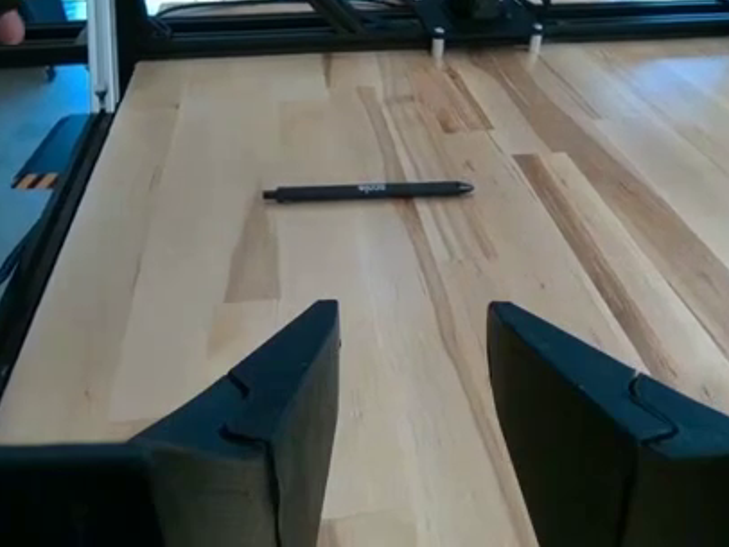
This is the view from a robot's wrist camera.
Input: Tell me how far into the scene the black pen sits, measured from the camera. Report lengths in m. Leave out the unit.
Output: 0.405
